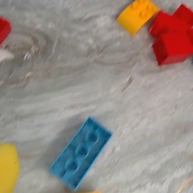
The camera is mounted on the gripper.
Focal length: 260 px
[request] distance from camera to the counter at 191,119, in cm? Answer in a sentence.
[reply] The camera is separated from the counter at 191,119 by 32.7cm.
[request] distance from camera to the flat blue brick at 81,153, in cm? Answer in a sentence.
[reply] The camera is separated from the flat blue brick at 81,153 by 25.5cm.
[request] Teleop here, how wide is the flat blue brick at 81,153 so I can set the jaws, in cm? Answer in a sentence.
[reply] The breadth of the flat blue brick at 81,153 is about 3.1cm.
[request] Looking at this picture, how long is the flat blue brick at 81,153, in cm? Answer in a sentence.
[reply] The object referred to as the flat blue brick at 81,153 is roughly 6.2cm long.
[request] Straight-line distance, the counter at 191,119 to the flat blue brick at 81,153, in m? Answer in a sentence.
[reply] The segment joining the counter at 191,119 and the flat blue brick at 81,153 has a length of 0.145m.
